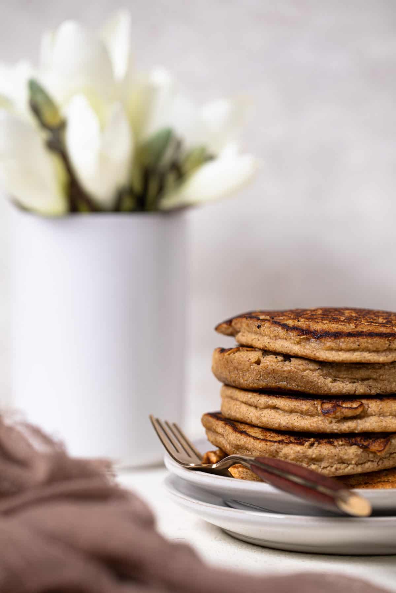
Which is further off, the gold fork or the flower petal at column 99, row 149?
the flower petal
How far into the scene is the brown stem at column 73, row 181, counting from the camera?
71.8 centimeters
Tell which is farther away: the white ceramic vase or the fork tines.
the white ceramic vase
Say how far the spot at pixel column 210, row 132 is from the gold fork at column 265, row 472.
30.3 centimeters
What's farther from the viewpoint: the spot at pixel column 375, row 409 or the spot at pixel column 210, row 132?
the spot at pixel column 210, row 132
